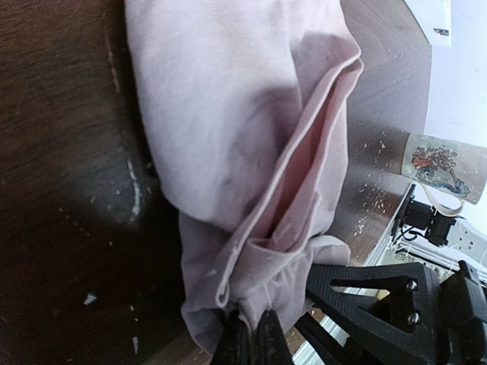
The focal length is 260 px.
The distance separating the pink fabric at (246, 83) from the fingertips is 3 in.
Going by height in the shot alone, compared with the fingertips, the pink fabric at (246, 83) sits higher.
